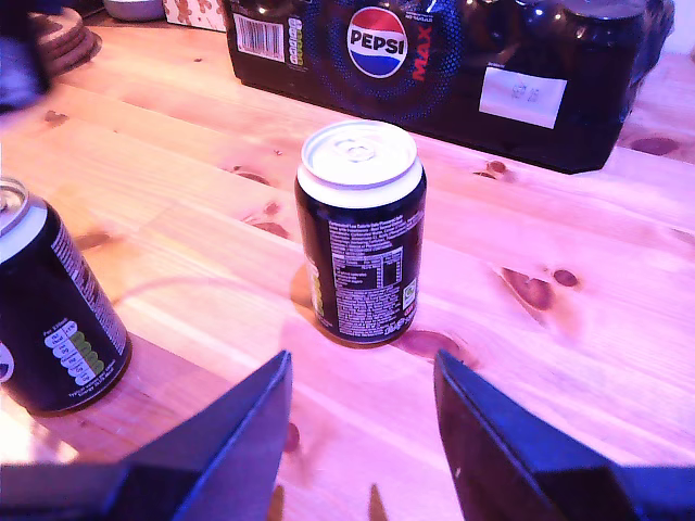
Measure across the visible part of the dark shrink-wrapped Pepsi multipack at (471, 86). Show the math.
Physical size: about 35.9 cm
Opposite edges: (255, 86), (639, 86)
Apparent size = 639 - 255 = 384 px
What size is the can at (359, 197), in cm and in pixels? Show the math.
Physical size: about 12.1 cm
Opposite edges: (350, 341), (365, 120)
Apparent size = sqrt((365 - 350)^2 + (341 - 120)^2) = 222 px
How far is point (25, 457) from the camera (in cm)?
24.8
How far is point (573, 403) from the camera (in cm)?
25.8
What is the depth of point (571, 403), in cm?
25.8
